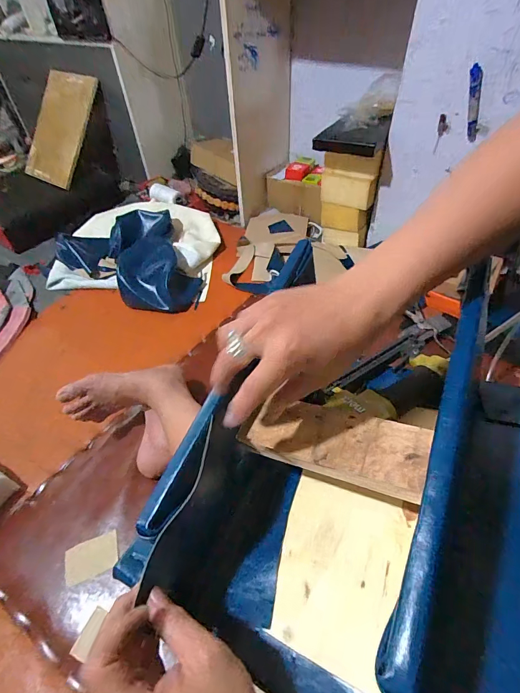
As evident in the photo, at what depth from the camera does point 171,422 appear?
62.7 cm

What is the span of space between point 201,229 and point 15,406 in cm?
73.9

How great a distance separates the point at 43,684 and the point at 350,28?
55.05 inches

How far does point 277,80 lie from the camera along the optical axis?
1.032 meters

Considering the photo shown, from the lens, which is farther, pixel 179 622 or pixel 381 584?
pixel 381 584

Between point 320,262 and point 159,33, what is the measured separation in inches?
33.05

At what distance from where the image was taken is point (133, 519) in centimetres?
62.2

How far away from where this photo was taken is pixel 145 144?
146.6 cm

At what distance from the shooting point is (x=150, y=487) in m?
0.667

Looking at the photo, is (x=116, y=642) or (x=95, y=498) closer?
(x=116, y=642)

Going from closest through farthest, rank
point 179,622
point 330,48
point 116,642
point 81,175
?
1. point 116,642
2. point 179,622
3. point 330,48
4. point 81,175

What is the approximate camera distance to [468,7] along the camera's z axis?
0.648m

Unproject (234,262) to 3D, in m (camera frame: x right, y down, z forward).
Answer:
(-0.082, -0.269, 1.115)

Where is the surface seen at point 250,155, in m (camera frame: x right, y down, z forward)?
(-0.033, -0.649, 1.188)

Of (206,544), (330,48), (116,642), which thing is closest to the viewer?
(116,642)

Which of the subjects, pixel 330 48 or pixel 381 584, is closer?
pixel 381 584

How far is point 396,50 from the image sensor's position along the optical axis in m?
0.869

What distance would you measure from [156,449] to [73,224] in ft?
3.847

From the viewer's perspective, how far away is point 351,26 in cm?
84.0

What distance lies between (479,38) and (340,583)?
0.946 m

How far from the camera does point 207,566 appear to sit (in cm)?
35.0

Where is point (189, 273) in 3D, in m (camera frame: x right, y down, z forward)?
(-0.208, -0.217, 1.039)

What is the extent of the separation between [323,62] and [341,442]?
1133 mm
